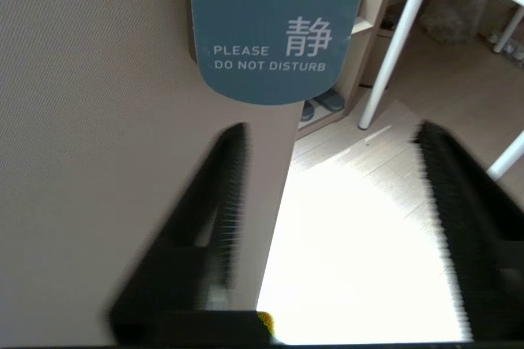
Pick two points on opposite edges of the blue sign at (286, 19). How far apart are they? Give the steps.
True size ~ 8.8 cm
Endpoints: (193, 19), (354, 19)
Size in pixels = 354 - 193 = 161 px
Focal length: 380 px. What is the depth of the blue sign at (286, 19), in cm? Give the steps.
Distance = focal length * true size / size in pixels = 380 * 8.8 / 161 = 20.8 cm
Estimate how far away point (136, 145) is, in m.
0.329
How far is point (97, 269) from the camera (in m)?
0.457
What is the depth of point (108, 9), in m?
0.234
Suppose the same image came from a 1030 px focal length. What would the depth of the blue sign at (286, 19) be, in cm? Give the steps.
Distance = focal length * true size / size in pixels = 1030 * 8.8 / 161 = 56.3 cm
